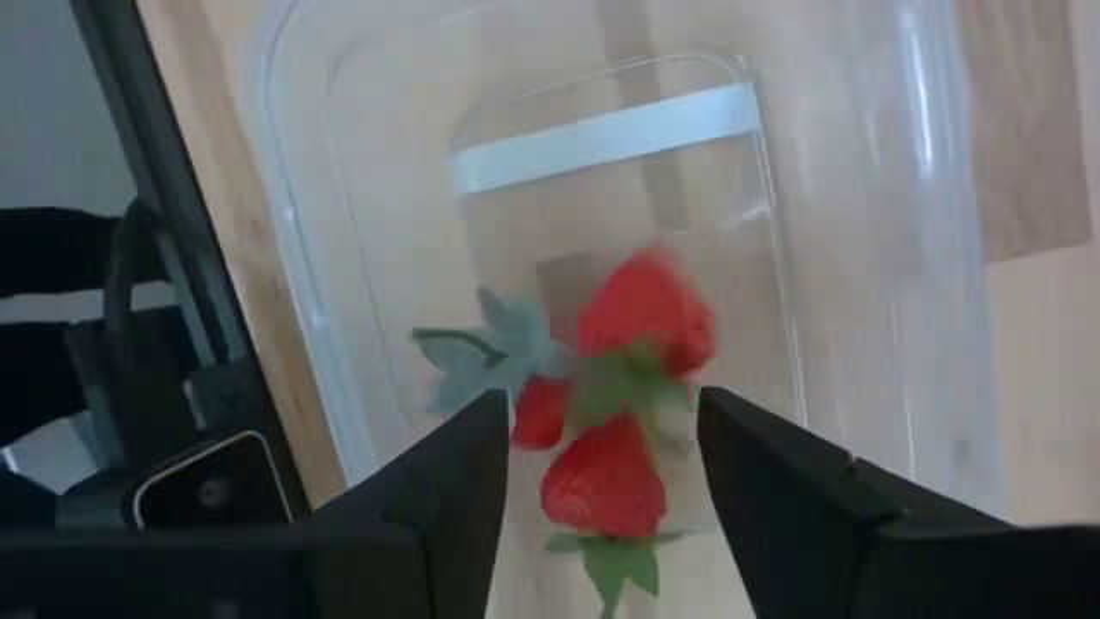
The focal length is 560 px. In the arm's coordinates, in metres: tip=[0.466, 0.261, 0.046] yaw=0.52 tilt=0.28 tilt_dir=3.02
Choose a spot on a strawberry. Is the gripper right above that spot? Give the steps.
Strawberry: pixel (605, 478)
Spot straight below the gripper: (621, 362)
Offset right in the picture ~ -0.002 m
Offset up in the picture ~ -0.027 m
Picture right, in the arm's axes = (cos(yaw), sin(yaw)) = (cos(0.52), sin(0.52)) = (0.868, 0.497)
Picture up, in the arm's axes = (-sin(yaw), cos(yaw)) = (-0.497, 0.868)
Move = offset right * picture right + offset up * picture up = -0.002 * (0.868, 0.497) + (-0.027) * (-0.497, 0.868) = (0.012, -0.024) m
New position = tip + move = (0.466, 0.261) + (0.012, -0.024) = (0.478, 0.237) m
Distance to move = sqrt(0.012**2 + (-0.024)**2) = 0.027 m
Lined up (within 0.02 m)? 0.027 >= 0.02, so no
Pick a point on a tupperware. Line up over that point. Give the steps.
Tupperware: pixel (860, 258)
Spot straight below the gripper: (621, 362)
Offset right in the picture ~ 0.057 m
Offset up in the picture ~ 0.026 m
Picture right, in the arm's axes = (cos(yaw), sin(yaw)) = (cos(0.52), sin(0.52)) = (0.868, 0.497)
Picture up, in the arm's axes = (-sin(yaw), cos(yaw)) = (-0.497, 0.868)
Move = offset right * picture right + offset up * picture up = 0.057 * (0.868, 0.497) + 0.026 * (-0.497, 0.868) = (0.037, 0.051) m
New position = tip + move = (0.466, 0.261) + (0.037, 0.051) = (0.503, 0.312) m
Distance to move = sqrt(0.037**2 + 0.051**2) = 0.063 m
Already lined up (within 0.02 m)? 0.063 >= 0.02, so no
